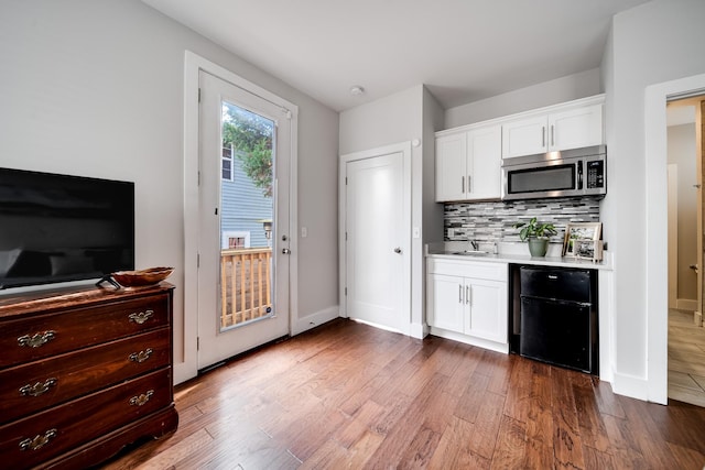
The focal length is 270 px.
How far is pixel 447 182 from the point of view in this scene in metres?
3.16

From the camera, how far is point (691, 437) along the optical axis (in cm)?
152

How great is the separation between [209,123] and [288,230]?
3.98 feet

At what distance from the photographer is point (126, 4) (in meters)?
1.83

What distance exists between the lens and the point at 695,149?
3434 mm

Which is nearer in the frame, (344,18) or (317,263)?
(344,18)

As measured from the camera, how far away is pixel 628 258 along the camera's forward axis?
194 cm

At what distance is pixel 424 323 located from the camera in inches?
118

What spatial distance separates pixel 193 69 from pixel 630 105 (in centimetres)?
324

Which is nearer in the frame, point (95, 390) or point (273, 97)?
point (95, 390)

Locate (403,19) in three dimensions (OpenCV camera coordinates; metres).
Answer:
(0.38, -1.61, 2.04)

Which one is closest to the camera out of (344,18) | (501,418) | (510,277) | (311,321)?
(501,418)

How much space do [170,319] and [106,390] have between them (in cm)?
40

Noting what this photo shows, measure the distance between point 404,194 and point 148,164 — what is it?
92.1 inches

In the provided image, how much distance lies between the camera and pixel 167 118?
2.02m

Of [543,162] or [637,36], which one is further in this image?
[543,162]

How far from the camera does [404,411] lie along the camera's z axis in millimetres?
1778

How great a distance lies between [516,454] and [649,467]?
602 millimetres

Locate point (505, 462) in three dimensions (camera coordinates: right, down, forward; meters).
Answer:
(0.76, 1.14, 1.37)

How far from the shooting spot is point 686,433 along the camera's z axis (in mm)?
1550

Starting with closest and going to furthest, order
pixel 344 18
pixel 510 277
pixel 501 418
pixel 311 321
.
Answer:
pixel 501 418
pixel 344 18
pixel 510 277
pixel 311 321

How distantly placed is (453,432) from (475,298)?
1.39 m

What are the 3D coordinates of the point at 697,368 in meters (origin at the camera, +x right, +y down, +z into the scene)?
(2.81, 1.08, 2.22)
